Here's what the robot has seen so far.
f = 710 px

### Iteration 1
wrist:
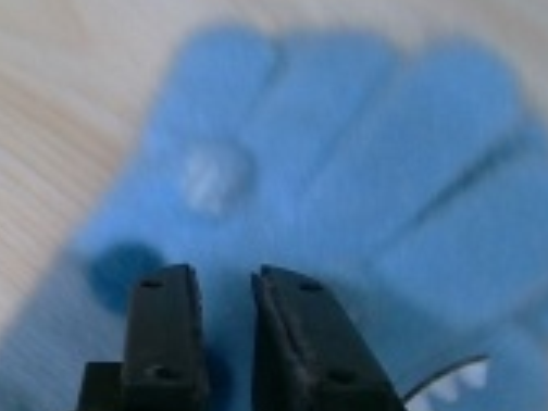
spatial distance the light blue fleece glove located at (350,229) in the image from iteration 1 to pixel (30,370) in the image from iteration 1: 5.9 cm

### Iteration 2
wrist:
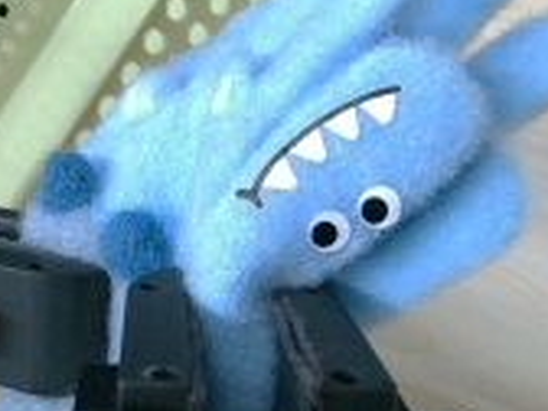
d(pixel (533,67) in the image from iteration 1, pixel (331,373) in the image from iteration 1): 9.4 cm

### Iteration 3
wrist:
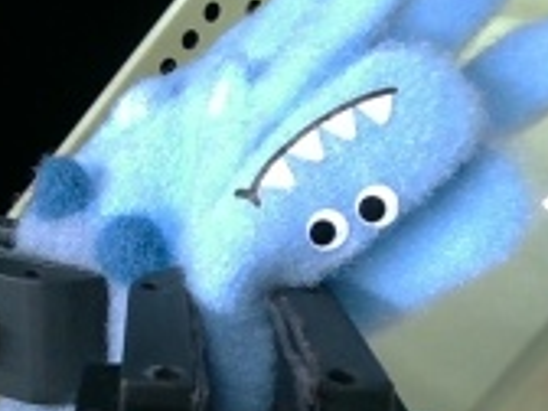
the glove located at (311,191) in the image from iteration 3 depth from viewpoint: 9.0 cm
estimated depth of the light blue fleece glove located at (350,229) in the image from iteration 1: 9.9 cm
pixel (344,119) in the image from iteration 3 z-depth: 9.0 cm
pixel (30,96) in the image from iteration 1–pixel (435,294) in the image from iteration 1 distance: 9.3 cm
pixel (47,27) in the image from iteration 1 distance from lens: 14.9 cm
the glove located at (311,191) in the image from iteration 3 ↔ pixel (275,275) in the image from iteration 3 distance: 1.2 cm
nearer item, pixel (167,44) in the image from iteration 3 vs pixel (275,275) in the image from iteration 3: pixel (275,275) in the image from iteration 3
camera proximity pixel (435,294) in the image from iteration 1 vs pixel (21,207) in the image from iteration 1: pixel (435,294) in the image from iteration 1
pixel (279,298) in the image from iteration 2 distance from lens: 9.5 cm
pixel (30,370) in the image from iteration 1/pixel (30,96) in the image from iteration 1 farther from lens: pixel (30,96) in the image from iteration 1
